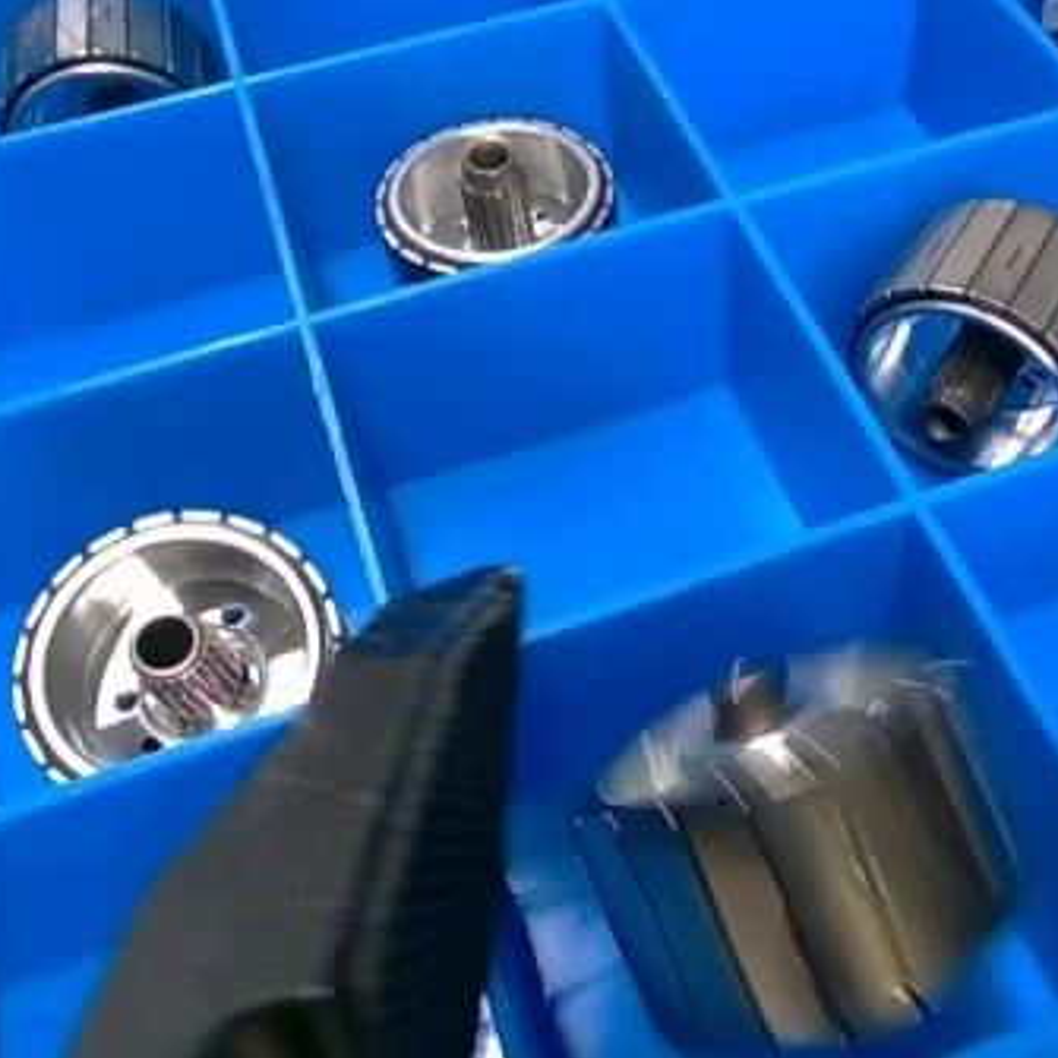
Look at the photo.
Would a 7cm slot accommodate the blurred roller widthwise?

yes

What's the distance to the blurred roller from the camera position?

Roughly 10.0cm.

